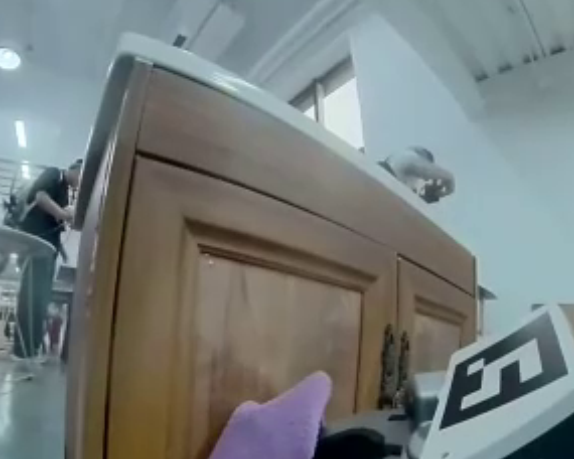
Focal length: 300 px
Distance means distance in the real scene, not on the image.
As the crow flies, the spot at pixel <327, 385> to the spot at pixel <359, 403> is 119mm.
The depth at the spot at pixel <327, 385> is 168mm.
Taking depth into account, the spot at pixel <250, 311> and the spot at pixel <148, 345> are 80mm apart.
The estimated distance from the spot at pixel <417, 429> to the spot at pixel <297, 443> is 63mm.
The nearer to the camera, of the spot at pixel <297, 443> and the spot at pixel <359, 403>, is the spot at pixel <297, 443>.
